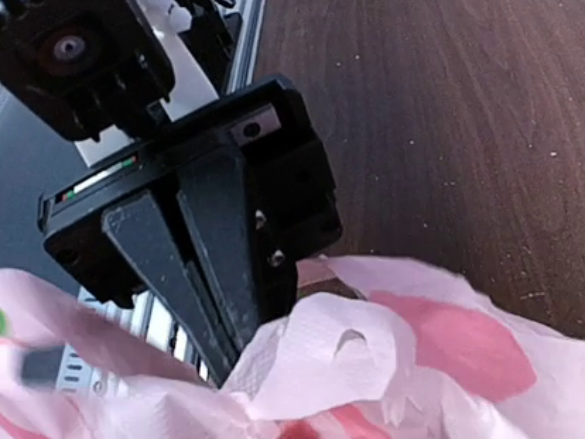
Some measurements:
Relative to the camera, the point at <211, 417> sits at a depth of 9cm.
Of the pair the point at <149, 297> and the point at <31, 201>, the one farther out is the point at <31, 201>.
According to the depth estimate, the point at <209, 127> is 16cm from the camera.
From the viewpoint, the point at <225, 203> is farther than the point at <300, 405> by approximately 4cm.
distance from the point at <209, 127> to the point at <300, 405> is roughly 10cm
